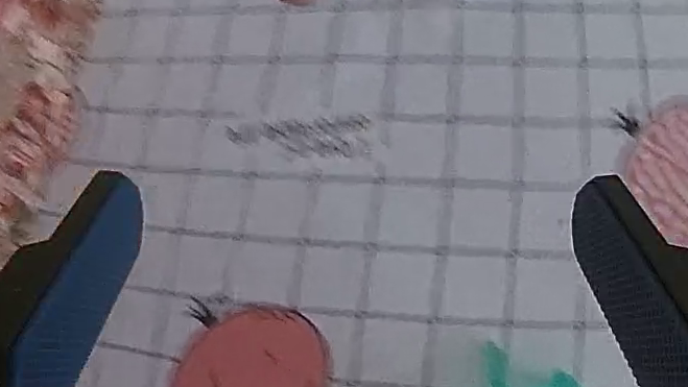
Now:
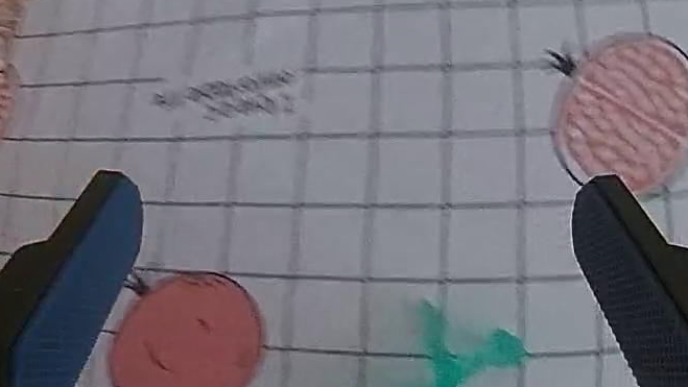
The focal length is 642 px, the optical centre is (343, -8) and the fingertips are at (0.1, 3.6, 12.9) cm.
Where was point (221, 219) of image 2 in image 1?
[293, 255]
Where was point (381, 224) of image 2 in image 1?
[451, 268]
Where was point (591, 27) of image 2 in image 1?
[654, 90]
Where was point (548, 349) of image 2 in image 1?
out of view
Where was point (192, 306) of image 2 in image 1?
[260, 338]
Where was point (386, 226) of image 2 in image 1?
[455, 270]
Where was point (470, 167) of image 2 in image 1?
[537, 217]
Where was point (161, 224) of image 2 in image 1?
[230, 257]
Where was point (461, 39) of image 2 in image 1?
[534, 95]
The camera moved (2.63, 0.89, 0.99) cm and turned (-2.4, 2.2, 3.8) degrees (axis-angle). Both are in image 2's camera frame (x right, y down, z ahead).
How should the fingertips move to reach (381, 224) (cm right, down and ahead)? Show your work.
In image 1: (451, 268)
Lens distortion: too large to triangulate
Estimated depth ≈ 23.3 cm
Right of the camera ≈ 1.4 cm
Down from the camera ≈ 8.9 cm
Offset = (right, down, depth) - fingertips = (1.4, 8.9, 23.3) - (0.1, 3.6, 12.9) = (1.3, 5.3, 10.4) cm
Between the fingers? no
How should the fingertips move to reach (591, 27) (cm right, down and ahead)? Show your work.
In image 1: (654, 90)
Lens distortion: too large to triangulate
Estimated depth ≈ 25.4 cm
Right of the camera ≈ 10.4 cm
Down from the camera ≈ 1.5 cm
Offset = (right, down, depth) - fingertips = (10.4, 1.5, 25.4) - (0.1, 3.6, 12.9) = (10.3, -2.1, 12.5) cm
Between the fingers? no
